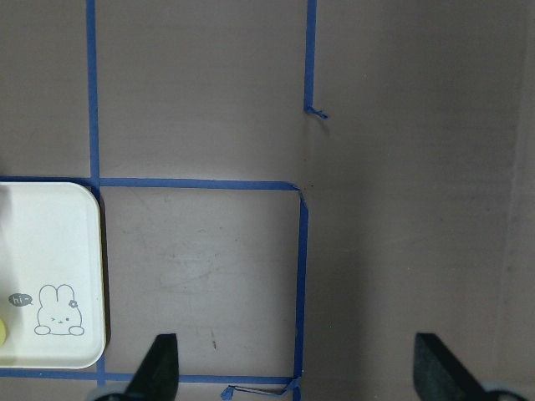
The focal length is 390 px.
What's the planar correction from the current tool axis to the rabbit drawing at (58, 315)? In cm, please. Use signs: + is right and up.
(-26.7, -11.2)

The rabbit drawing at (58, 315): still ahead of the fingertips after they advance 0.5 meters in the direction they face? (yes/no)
no

